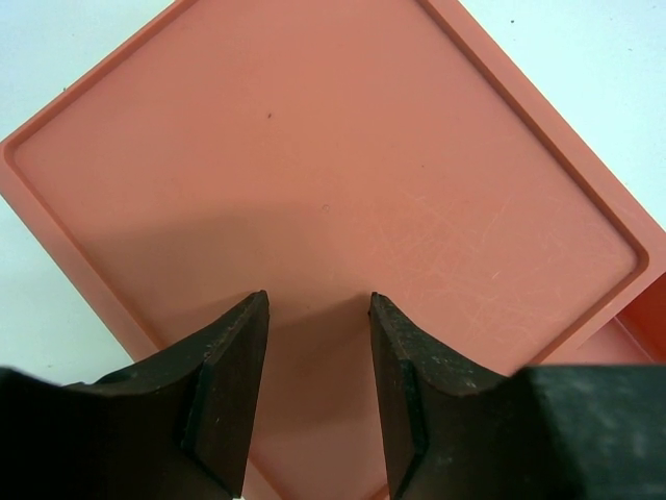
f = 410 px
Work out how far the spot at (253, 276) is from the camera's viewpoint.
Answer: 15.4 centimeters
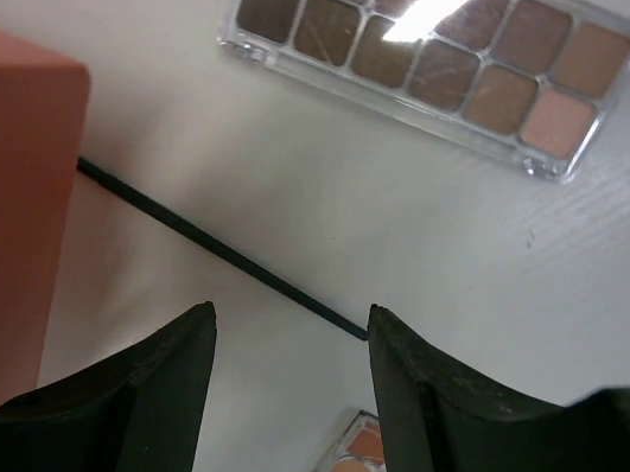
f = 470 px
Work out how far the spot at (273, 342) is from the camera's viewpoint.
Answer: 20.3 centimeters
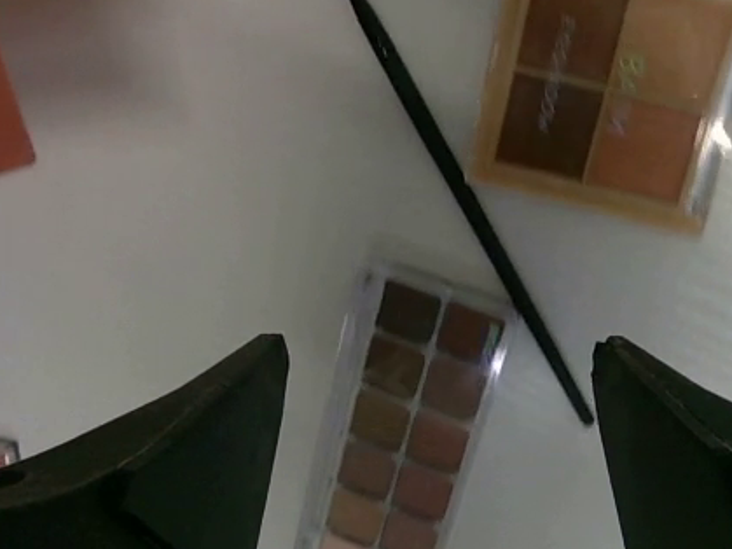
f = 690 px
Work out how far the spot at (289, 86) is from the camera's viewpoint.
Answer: 21.6 centimeters
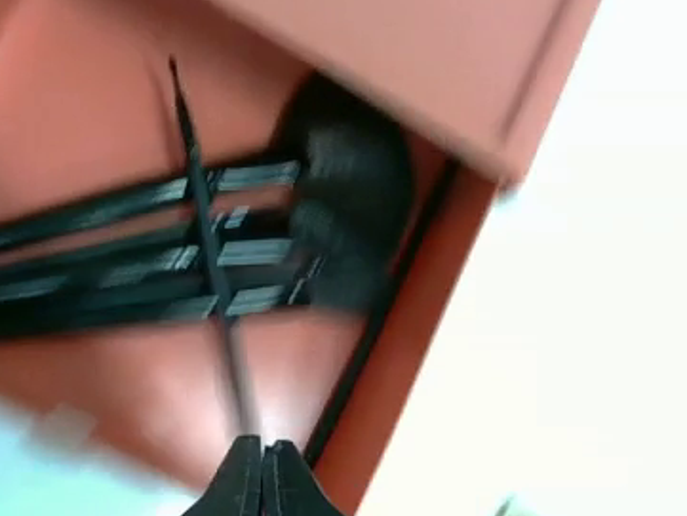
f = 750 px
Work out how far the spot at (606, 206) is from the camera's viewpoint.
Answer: 43.0 centimeters
